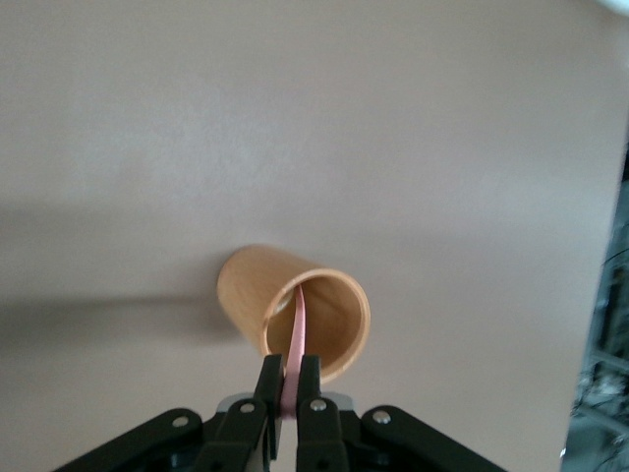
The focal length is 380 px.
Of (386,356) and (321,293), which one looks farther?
(386,356)

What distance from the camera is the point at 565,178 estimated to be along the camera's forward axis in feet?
1.76

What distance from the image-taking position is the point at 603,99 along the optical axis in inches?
21.64

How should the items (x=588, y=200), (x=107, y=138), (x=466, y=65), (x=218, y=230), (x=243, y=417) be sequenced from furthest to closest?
(x=588, y=200)
(x=466, y=65)
(x=218, y=230)
(x=107, y=138)
(x=243, y=417)

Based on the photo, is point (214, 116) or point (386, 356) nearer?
point (214, 116)

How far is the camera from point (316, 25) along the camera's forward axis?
344 millimetres

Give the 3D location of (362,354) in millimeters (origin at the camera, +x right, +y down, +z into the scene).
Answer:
(50, 130, 424)

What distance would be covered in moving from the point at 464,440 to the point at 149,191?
51.7 centimetres

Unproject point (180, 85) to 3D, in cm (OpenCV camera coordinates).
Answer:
(-10.9, -12.2, 30.2)

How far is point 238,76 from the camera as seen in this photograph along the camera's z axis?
321 millimetres

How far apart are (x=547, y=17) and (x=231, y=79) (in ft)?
1.38

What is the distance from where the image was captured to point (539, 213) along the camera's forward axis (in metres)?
0.53

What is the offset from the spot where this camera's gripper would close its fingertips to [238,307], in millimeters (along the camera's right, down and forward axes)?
(-46, -10, 109)

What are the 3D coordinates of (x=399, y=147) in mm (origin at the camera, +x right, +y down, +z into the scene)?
(88, -96, 405)

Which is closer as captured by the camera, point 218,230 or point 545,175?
point 218,230

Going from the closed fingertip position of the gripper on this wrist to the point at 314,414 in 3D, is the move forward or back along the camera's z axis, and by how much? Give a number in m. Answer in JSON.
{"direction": "back", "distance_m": 0.051}

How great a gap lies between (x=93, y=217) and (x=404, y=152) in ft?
0.98

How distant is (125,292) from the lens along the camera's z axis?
1.008 ft

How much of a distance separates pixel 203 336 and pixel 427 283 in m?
0.26

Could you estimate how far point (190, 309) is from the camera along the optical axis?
1.090 feet

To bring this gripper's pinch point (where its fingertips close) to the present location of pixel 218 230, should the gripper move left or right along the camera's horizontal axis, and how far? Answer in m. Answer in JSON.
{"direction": "left", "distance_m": 0.075}

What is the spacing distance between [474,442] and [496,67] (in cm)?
50.1

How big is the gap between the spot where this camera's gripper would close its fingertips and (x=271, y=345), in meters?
0.12

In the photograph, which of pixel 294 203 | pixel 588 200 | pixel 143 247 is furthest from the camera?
pixel 588 200

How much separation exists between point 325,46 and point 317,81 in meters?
0.03

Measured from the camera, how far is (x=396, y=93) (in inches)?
15.46

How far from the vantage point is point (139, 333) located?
1.038 ft
